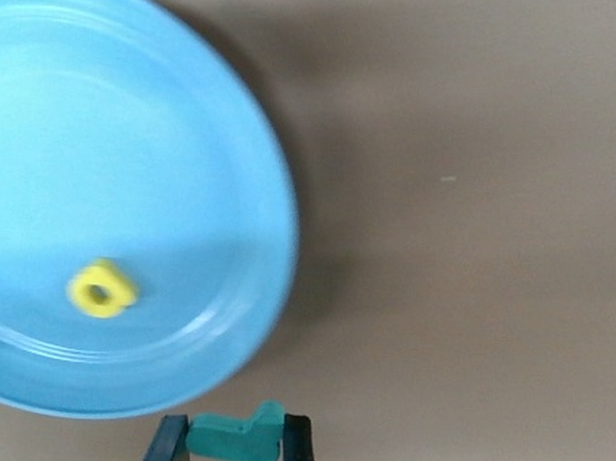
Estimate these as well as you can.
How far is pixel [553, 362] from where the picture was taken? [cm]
27.5 centimetres
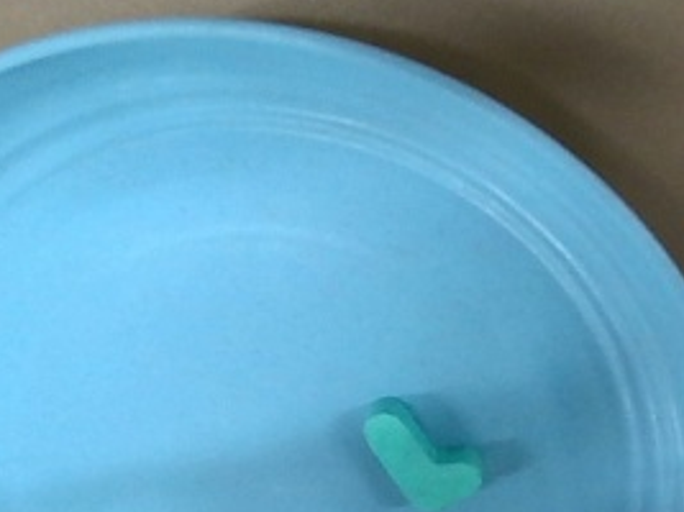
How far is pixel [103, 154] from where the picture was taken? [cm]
19.5 centimetres
